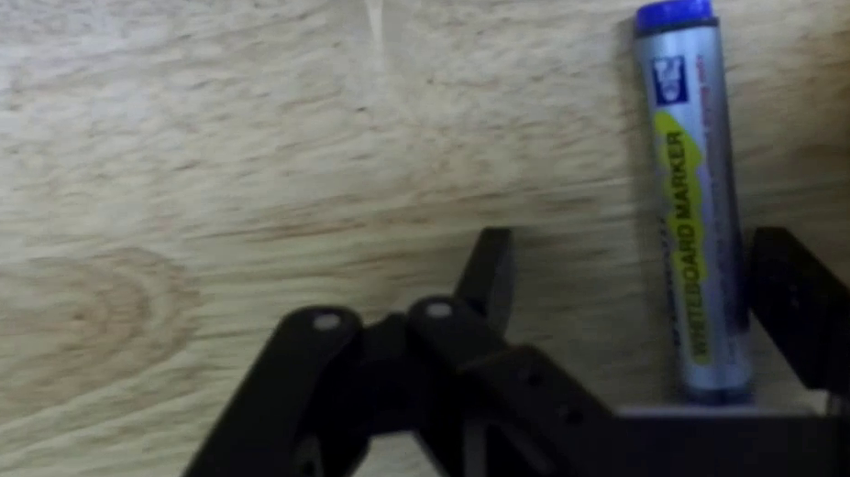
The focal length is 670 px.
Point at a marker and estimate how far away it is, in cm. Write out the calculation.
Position in the image: (678, 27)
Opposite edges: (659, 206), (734, 197)
Apparent size = sqrt((734 - 659)**2 + (206 - 197)**2) = 76 px
True size ~ 1.6 cm
Distance = focal length * true size / apparent size = 670 * 1.6 / 76 = 14.1 cm
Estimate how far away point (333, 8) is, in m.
0.155
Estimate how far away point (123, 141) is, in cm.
15.6
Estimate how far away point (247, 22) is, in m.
0.155
